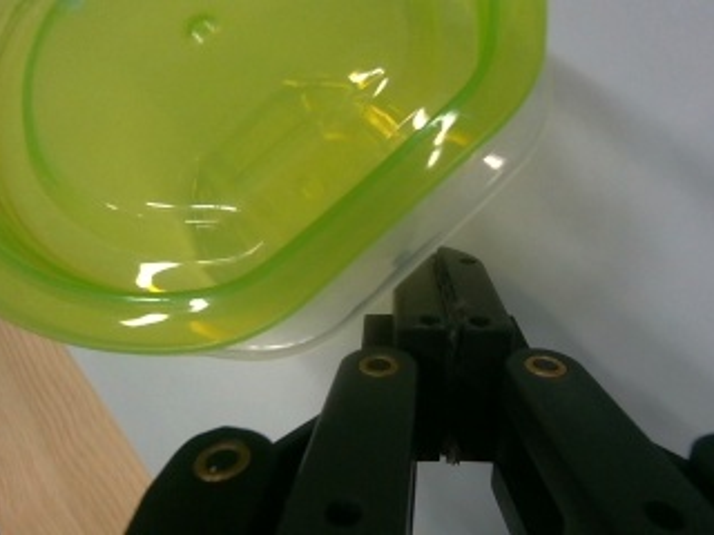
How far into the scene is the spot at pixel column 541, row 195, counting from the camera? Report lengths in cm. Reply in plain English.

It's roughly 11.9 centimetres from the lens.

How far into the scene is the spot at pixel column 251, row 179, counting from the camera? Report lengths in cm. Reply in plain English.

It's roughly 13.6 centimetres from the lens.

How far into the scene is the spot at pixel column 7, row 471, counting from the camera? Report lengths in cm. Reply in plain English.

It's roughly 14.9 centimetres from the lens.

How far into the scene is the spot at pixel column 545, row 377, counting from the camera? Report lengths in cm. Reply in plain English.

It's roughly 6.7 centimetres from the lens.

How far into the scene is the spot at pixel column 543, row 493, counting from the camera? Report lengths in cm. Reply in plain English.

It's roughly 6.0 centimetres from the lens.

